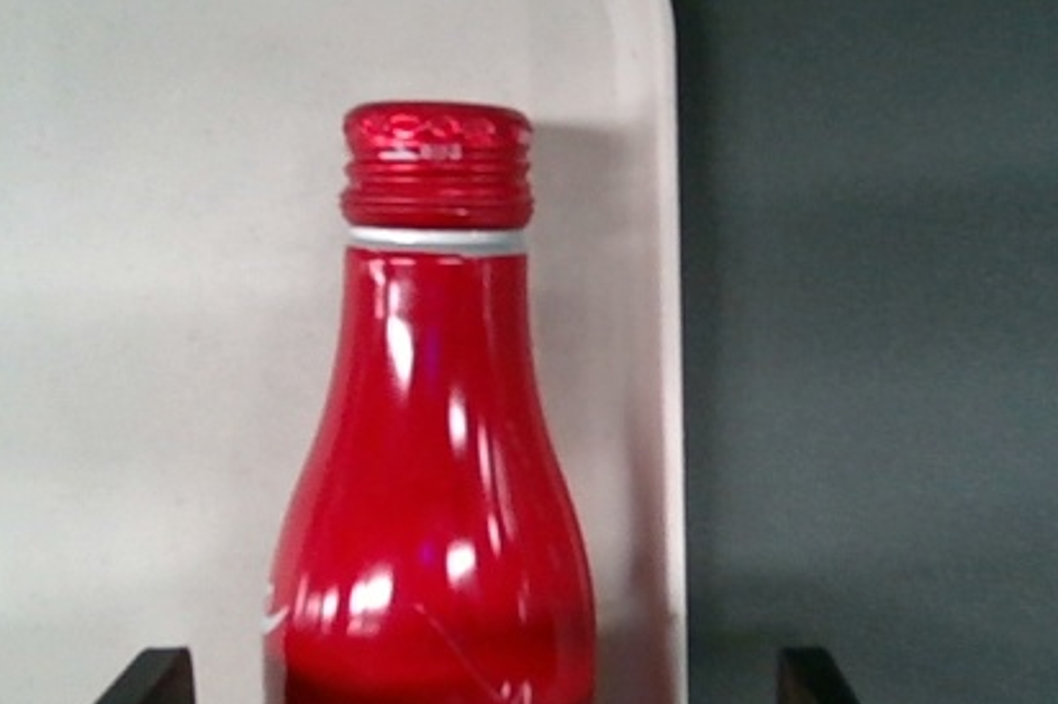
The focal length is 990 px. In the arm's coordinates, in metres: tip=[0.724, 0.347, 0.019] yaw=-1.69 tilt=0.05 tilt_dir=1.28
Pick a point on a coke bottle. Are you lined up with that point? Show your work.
Coke bottle: at (432, 584)
Where the gripper would land: (476, 667)
Error right in the image ≈ -0.003 m
Error up in the image ≈ 0.019 m
Image right, in the arm's axes = (cos(yaw), sin(yaw)) = (cos(-1.69), sin(-1.69)) = (-0.119, -0.993)
Image up, in the arm's axes = (-sin(yaw), cos(yaw)) = (0.993, -0.119)
Move = error right × image right + error up × image up = -0.003 × (-0.119, -0.993) + 0.019 × (0.993, -0.119) = (0.019, 0.001) m
New position = tip + move = (0.724, 0.347) + (0.019, 0.001) = (0.743, 0.348) m
Distance to move = √(0.019² + 0.001²) = 0.019 m
Lined up (within 0.02 m)? 0.019 < 0.02, so yes
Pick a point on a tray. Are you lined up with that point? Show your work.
Tray: at (39, 250)
Where the gripper would land: (476, 667)
Error right in the image ≈ -0.084 m
Error up in the image ≈ 0.065 m
Image right, in the arm's axes = (cos(yaw), sin(yaw)) = (cos(-1.69), sin(-1.69)) = (-0.119, -0.993)
Image up, in the arm's axes = (-sin(yaw), cos(yaw)) = (0.993, -0.119)
Move = error right × image right + error up × image up = -0.084 × (-0.119, -0.993) + 0.065 × (0.993, -0.119) = (0.075, 0.076) m
New position = tip + move = (0.724, 0.347) + (0.075, 0.076) = (0.799, 0.423) m
Distance to move = √(0.075² + 0.076²) = 0.107 m
Lined up (within 0.02 m)? 0.107 ≥ 0.02, so no
